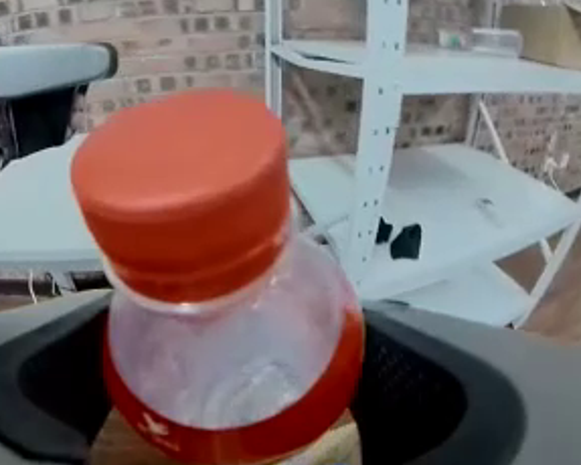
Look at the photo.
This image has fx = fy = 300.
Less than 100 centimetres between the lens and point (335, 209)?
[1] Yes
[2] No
1

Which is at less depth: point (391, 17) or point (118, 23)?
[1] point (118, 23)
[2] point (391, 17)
2

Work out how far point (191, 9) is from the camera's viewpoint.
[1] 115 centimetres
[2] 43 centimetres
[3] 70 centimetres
3

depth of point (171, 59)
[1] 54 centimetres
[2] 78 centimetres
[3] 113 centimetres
2

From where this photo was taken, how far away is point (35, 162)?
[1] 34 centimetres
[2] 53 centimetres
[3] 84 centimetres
3

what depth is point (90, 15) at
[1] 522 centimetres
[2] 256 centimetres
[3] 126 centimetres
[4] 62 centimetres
4

